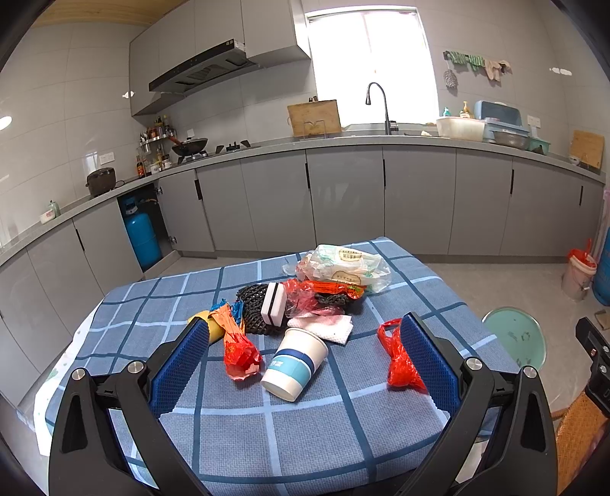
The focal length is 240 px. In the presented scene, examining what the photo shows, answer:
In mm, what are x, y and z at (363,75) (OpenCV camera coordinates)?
(462, -1326, 1371)

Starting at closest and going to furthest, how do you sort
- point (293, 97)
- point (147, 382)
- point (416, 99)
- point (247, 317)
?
point (147, 382)
point (247, 317)
point (416, 99)
point (293, 97)

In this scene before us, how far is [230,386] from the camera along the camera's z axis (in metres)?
0.297

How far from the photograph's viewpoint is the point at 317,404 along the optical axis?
10.25 inches

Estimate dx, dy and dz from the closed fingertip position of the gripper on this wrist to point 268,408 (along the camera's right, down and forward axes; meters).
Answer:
(-0.045, 0.174, 0.130)

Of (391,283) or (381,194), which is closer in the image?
(391,283)

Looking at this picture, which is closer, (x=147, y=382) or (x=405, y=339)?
(x=147, y=382)

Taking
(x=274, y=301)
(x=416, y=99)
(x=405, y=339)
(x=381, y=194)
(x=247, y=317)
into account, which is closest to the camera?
(x=405, y=339)

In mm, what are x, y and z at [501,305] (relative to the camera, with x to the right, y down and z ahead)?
(1057, 285, 888)

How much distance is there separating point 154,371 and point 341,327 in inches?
12.98

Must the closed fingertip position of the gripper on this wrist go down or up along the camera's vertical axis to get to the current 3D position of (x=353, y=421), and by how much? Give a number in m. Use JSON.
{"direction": "down", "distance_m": 0.174}

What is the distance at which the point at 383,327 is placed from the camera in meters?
0.363

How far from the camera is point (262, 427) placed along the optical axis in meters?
0.234

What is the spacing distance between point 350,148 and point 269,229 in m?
0.726

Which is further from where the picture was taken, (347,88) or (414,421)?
(347,88)

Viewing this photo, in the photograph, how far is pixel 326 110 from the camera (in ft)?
4.628

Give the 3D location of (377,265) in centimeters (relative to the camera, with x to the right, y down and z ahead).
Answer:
(14.7, 2.8, 44.3)

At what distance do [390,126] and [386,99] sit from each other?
20.6cm

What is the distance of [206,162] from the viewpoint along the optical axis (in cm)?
140.7

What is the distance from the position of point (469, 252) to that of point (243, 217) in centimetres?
149.6

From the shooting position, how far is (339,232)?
1.404m

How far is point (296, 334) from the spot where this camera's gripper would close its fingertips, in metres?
0.192

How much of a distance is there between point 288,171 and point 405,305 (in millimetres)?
1100

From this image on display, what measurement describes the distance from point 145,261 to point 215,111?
57.00 inches

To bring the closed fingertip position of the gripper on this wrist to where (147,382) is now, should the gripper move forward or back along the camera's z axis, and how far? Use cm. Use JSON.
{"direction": "back", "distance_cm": 7.0}

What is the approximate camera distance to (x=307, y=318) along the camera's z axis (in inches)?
15.47

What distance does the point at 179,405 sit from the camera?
25.8 cm
